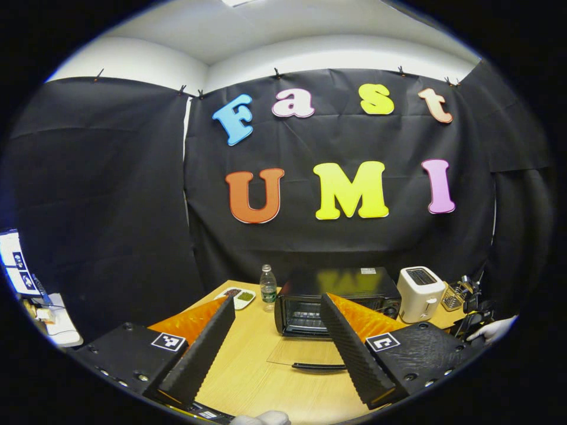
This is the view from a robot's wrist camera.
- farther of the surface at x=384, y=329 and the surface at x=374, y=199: The surface at x=374, y=199.
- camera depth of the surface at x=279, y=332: 44 cm.
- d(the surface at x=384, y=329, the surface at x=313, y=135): 88 cm.
